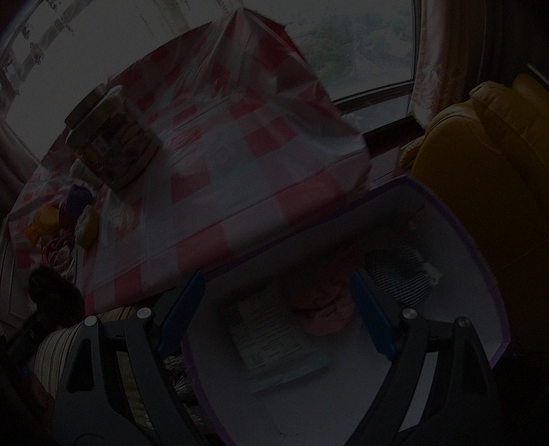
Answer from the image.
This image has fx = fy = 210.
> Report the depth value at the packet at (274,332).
22.7 centimeters
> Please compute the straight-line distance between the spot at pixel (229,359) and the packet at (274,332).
7.3 centimeters
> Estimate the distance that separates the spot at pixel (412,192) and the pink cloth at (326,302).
16.3 centimeters
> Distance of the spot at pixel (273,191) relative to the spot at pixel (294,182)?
2.2 centimeters
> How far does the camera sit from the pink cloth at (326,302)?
22.6 centimeters
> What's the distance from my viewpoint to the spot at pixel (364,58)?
86.7 centimeters
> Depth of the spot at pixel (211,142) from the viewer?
27.7 centimeters
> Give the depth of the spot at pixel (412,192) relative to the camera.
20.8 centimeters
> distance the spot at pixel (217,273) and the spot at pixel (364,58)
126.8 centimeters
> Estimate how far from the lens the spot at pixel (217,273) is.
20.8 centimeters
